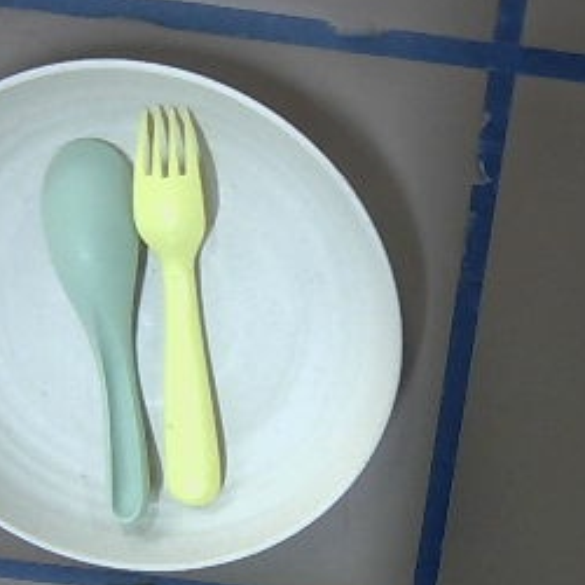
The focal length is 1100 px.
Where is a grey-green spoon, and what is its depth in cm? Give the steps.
Position in the image: (90, 179)
Opposite edges: (81, 141), (117, 519)
Size in pixels = sqrt((117 - 81)^2 + (519 - 141)^2) = 380 px
Physical size ≈ 14.7 cm
Depth = focal length * physical size / size in pixels = 1100 * 14.7 / 380 = 42.6 cm
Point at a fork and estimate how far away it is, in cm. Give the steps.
Position in the image: (167, 167)
Opposite edges: (163, 108), (187, 505)
Size in pixels = sqrt((187 - 163)^2 + (505 - 108)^2) = 398 px
Physical size ≈ 15.5 cm
Depth = focal length * physical size / size in pixels = 1100 * 15.5 / 398 = 42.8 cm
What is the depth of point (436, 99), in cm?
39.8
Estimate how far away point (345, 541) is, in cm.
46.2
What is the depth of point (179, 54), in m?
0.396
